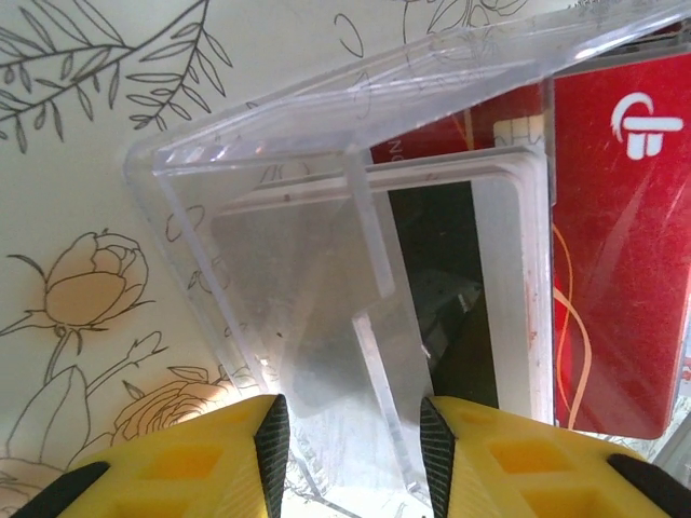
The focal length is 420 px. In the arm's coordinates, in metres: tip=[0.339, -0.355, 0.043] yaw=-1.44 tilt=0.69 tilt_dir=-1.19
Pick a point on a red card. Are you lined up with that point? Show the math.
Red card: at (622, 210)
Where the gripper would land if lowered vertically: (354, 411)
Offset right in the picture ≈ 0.046 m
Offset up in the picture ≈ 0.043 m
Picture right, in the arm's axes = (cos(yaw), sin(yaw)) = (cos(-1.44), sin(-1.44)) = (0.130, -0.991)
Picture up, in the arm's axes = (-sin(yaw), cos(yaw)) = (0.991, 0.130)
Move = offset right · picture right + offset up · picture up = 0.046 · (0.130, -0.991) + 0.043 · (0.991, 0.130) = (0.049, -0.040) m
Target = tip + move = (0.339, -0.355) + (0.049, -0.040) = (0.388, -0.395) m
Distance to move = √(0.049² + (-0.040)²) = 0.063 m
Lined up (within 0.02 m)? 0.063 ≥ 0.02, so no
